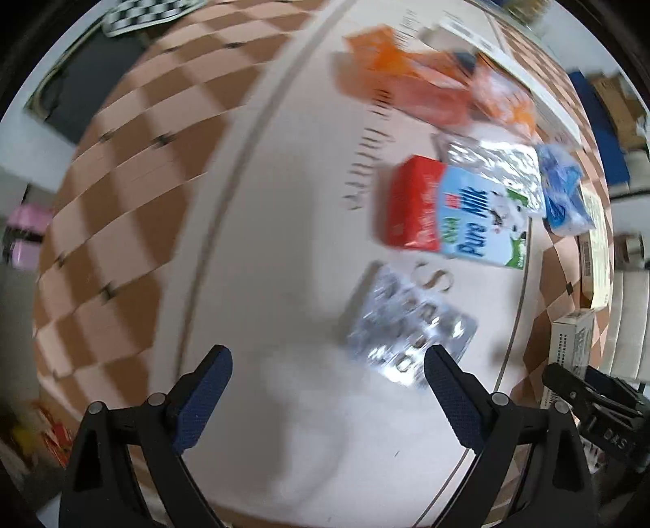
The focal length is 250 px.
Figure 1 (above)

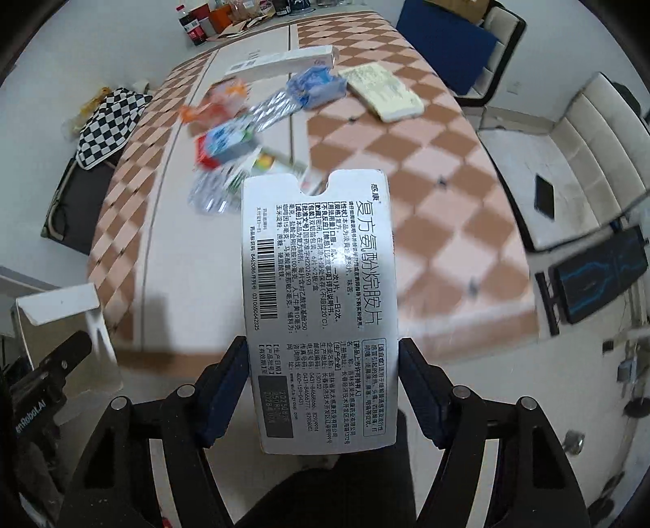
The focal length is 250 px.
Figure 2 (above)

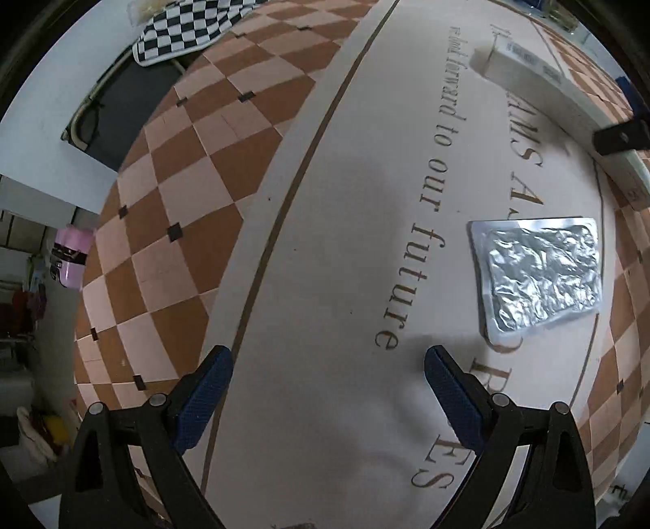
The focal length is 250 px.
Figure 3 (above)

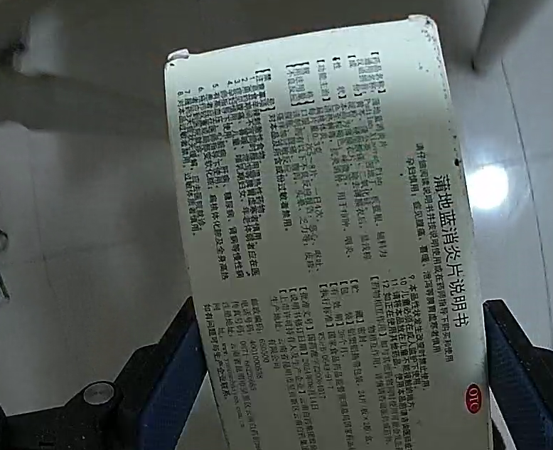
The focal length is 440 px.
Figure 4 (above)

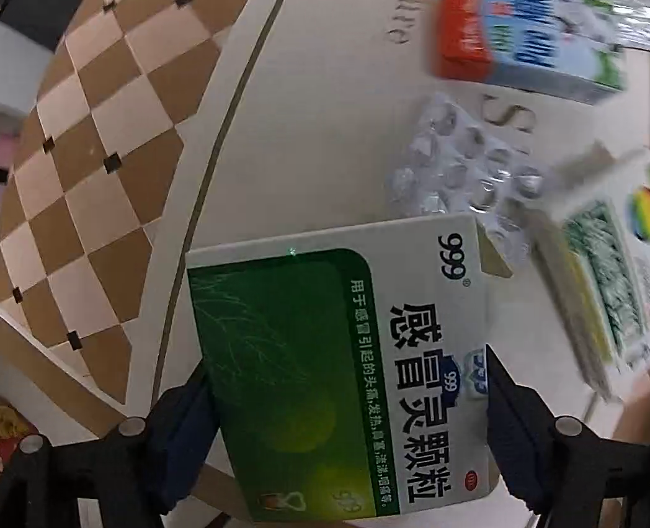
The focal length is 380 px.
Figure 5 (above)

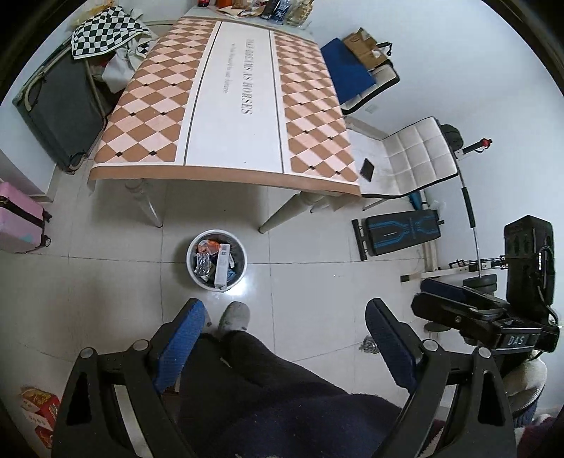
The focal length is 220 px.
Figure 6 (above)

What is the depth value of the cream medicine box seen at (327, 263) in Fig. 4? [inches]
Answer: 4.3
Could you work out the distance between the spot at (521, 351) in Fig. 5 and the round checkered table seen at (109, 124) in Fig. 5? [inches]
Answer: 9.6
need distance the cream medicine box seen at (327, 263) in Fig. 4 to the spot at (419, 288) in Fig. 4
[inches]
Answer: 0.9
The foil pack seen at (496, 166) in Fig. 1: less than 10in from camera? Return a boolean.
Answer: true
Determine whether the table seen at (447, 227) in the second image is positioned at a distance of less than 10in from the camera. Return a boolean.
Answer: true
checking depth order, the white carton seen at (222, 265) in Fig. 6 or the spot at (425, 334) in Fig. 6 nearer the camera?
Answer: white carton seen at (222, 265) in Fig. 6
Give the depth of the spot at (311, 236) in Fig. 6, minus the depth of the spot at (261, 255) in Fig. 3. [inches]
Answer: 48.3
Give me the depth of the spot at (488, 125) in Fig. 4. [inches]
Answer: 27.6
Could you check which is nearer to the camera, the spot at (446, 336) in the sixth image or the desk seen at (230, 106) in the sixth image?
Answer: desk seen at (230, 106) in the sixth image
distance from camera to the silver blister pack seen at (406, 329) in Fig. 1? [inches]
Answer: 5.2
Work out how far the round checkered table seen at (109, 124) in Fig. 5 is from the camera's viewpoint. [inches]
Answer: 7.3
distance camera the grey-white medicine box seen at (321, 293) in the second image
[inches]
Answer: 3.8
